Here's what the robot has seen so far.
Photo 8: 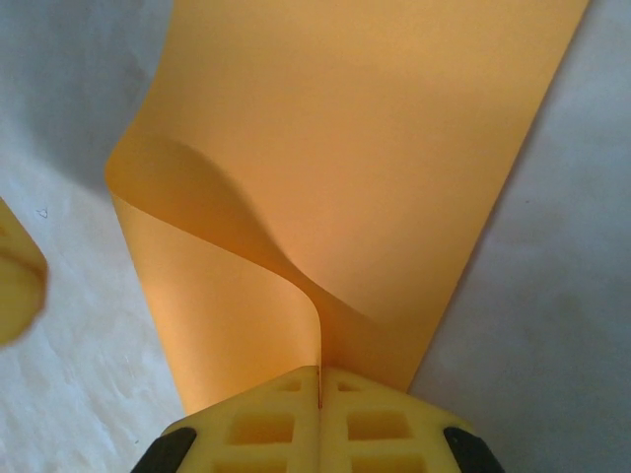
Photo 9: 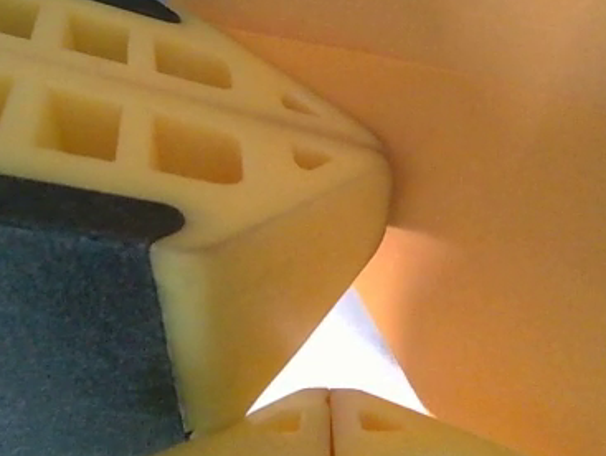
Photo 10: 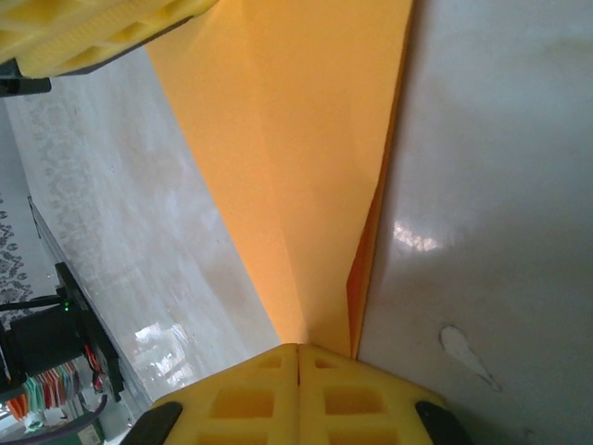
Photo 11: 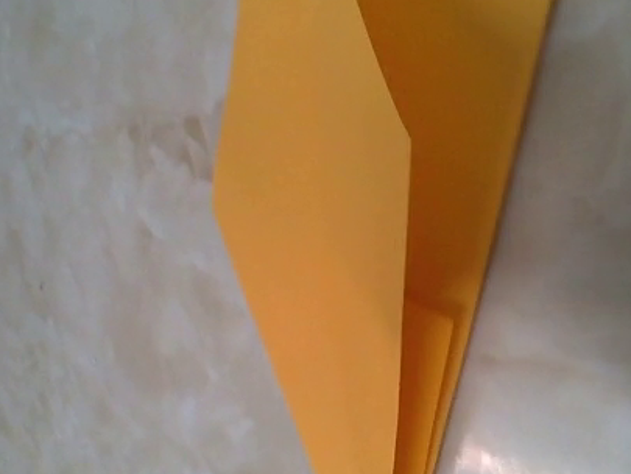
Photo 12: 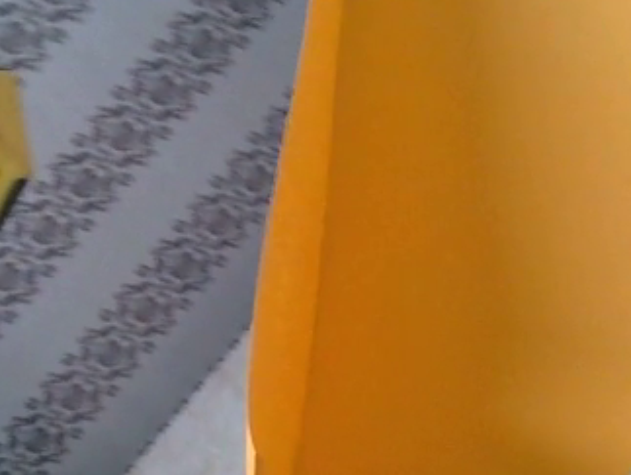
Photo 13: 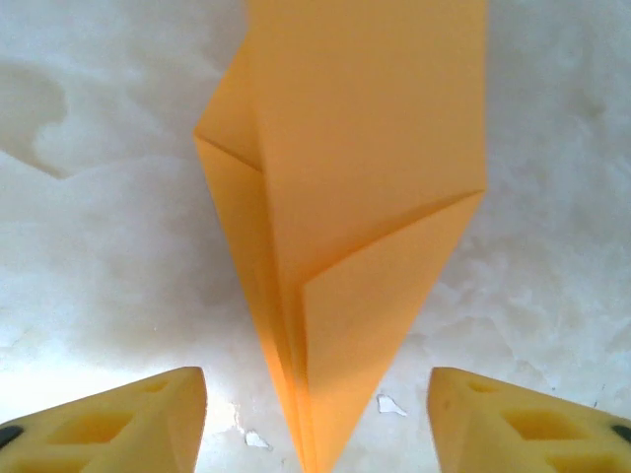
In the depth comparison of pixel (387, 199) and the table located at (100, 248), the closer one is the table located at (100, 248).
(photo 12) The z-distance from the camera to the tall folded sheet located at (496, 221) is 4.4 inches.
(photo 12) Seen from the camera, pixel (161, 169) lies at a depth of 30.4 inches.
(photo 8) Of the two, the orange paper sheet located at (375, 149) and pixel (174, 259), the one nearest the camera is the orange paper sheet located at (375, 149).
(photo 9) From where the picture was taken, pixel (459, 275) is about 3.5 inches away.
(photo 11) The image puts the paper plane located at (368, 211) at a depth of 5.9 inches.
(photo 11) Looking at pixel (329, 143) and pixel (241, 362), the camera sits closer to pixel (329, 143).
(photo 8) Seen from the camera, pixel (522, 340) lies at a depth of 2.8 inches.
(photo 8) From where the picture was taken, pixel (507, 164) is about 2.8 inches away.
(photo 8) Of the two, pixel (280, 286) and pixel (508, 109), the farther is pixel (280, 286).
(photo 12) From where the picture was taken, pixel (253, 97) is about 31.5 inches away.
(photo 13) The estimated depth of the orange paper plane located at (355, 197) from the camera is 5.2 inches.
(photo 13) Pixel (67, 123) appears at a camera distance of 4.2 inches.
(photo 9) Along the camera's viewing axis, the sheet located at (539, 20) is 2.7 inches out.
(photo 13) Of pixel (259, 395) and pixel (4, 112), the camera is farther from pixel (259, 395).
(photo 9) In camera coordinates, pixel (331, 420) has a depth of 3.2 inches.
